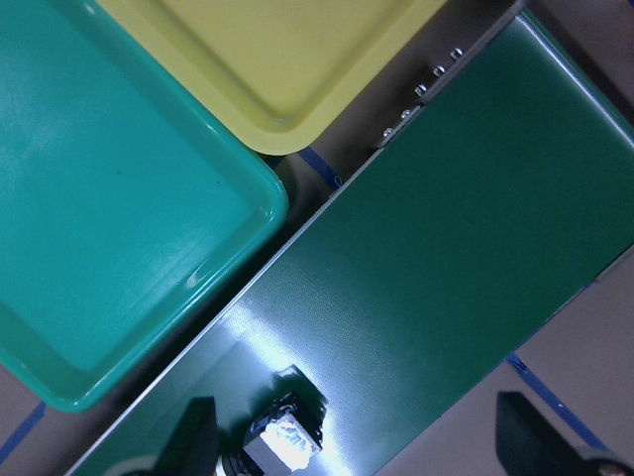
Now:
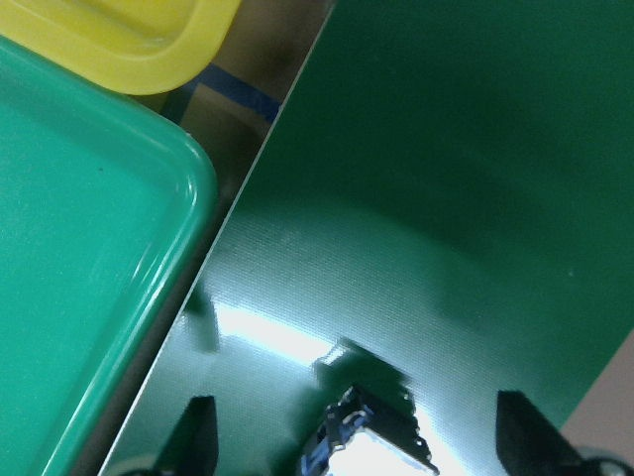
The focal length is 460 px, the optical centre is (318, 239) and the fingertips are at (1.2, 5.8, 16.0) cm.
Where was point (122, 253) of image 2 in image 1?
[214, 236]
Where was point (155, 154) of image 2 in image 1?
[255, 183]
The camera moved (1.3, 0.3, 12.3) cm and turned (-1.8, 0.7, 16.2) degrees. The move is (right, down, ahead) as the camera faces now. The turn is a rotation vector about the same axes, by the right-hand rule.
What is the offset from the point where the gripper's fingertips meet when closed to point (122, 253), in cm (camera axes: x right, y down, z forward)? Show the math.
In image 1: (214, 236)
Lens distortion: small
With the camera's turn undone = (214, 236) rotated by (1.8, -0.7, -16.2) degrees = (209, 252)
Shift in x = 209 - 122 = 87 px
Pixels from centre = 209 - 318 = -109 px
Depth = (focal length × move right - pixels from centre × move ahead) / shift = (460 × 1.3 - (-109) × 12.3) / 87 = (598 - (-1340.7)) / 87 = 1938.7 / 87 = 22.3 cm
Right of the camera = (x - centre x) × depth / focal length = (122 - 318) × 22.3 / 460 = -9.5 cm
Down from the camera = (y - centre y) × depth / focal length = (253 - 239) × 22.3 / 460 = 0.7 cm
From the fingertips = (right, down, depth) - fingertips = (-9.5, 0.7, 22.3) - (1.2, 5.8, 16.0) = (-10.7, -5.1, 6.3) cm
Between the fingers? no
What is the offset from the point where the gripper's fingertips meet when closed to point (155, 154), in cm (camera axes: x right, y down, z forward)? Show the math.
In image 1: (255, 183)
Lens distortion: small
With the camera's turn undone = (255, 183) rotated by (1.8, -0.7, -16.2) degrees = (234, 189)
Shift in x = 234 - 155 = 79 px
Pixels from centre = 234 - 318 = -84 px
Depth = (focal length × move right - pixels from centre × move ahead) / shift = (460 × 1.3 - (-84) × 12.3) / 79 = (598 - (-1033.2)) / 79 = 1631.2 / 79 = 20.6 cm
Right of the camera = (x - centre x) × depth / focal length = (155 - 318) × 20.6 / 460 = -7.3 cm
Down from the camera = (y - centre y) × depth / focal length = (154 - 239) × 20.6 / 460 = -3.8 cm
From the fingertips = (right, down, depth) - fingertips = (-7.3, -3.8, 20.6) - (1.2, 5.8, 16.0) = (-8.5, -9.6, 4.6) cm
Between the fingers? no
